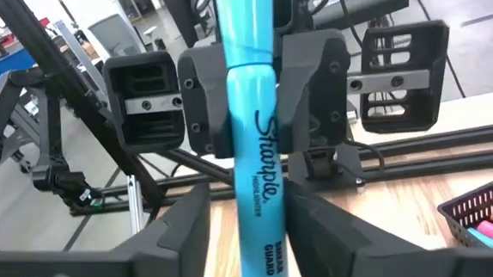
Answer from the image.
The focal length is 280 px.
In the camera on the hand, the blue marker seen at (x=244, y=2) is how much up or down from the gripper center line?
a: down 6.6 cm
b: up 6.6 cm
b
